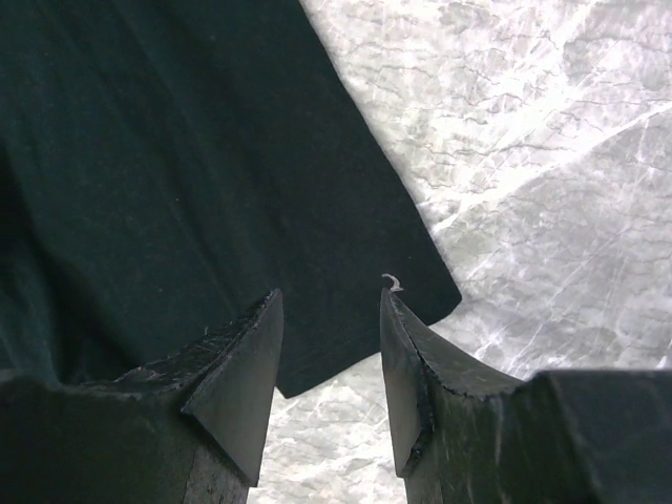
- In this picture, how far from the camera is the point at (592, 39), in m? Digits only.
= 0.191
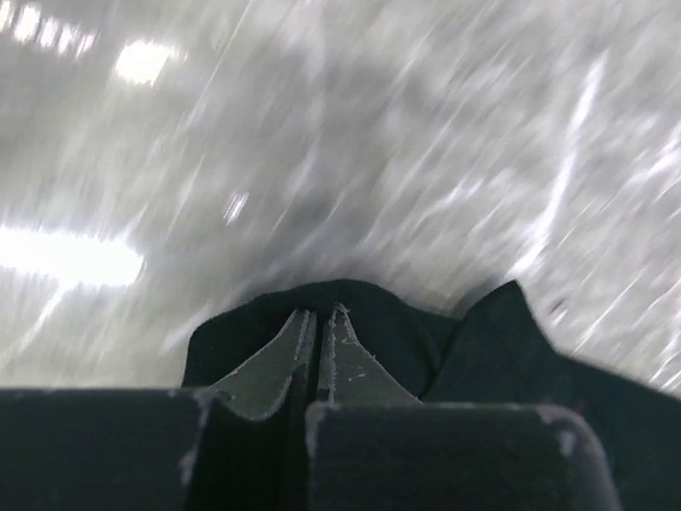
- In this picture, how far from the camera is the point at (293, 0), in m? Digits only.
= 0.166
